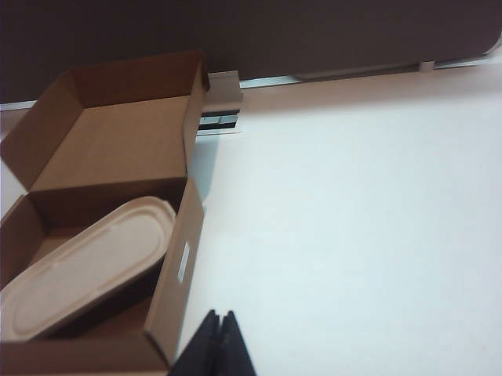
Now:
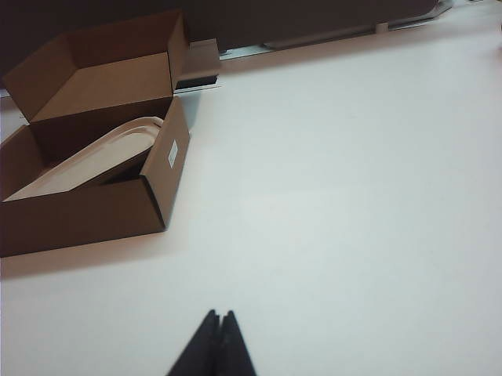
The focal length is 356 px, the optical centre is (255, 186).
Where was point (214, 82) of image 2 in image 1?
[234, 125]
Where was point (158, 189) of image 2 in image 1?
[164, 332]
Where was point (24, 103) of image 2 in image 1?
[22, 170]
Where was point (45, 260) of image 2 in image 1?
out of view
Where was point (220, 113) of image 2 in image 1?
[240, 176]
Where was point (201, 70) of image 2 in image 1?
[220, 103]
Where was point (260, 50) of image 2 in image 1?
[288, 80]
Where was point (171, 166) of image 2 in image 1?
[181, 282]
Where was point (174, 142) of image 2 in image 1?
[186, 244]
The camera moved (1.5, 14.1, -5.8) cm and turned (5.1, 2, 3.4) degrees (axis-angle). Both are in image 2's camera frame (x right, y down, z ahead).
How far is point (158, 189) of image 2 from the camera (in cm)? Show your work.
Match in image 1: (164, 332)
Lens distortion: small
Without the rotation = (164, 332) rotated by (-5.1, -2, -3.4) degrees = (157, 378)
Parallax in y = 378 - 189 = 189 px
Pixels from centre = 378 - 186 = 192 px
Depth = (focal length * move down - pixels from centre * move ahead) / parallax = (356 * 14.1 - 192 * (-5.8)) / 189 = (5019.6 - (-1113.6)) / 189 = 6133.2 / 189 = 32.5 cm
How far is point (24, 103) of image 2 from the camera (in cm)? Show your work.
Match in image 1: (22, 170)
Lens distortion: small
Without the rotation = (22, 170) rotated by (-5.1, -2, -3.4) degrees = (4, 216)
Parallax in y = 216 - 103 = 113 px
Pixels from centre = 216 - 186 = 30 px
Depth = (focal length * move down - pixels from centre * move ahead) / parallax = (356 * 14.1 - 30 * (-5.8)) / 113 = (5019.6 - (-174)) / 113 = 5193.6 / 113 = 46.0 cm
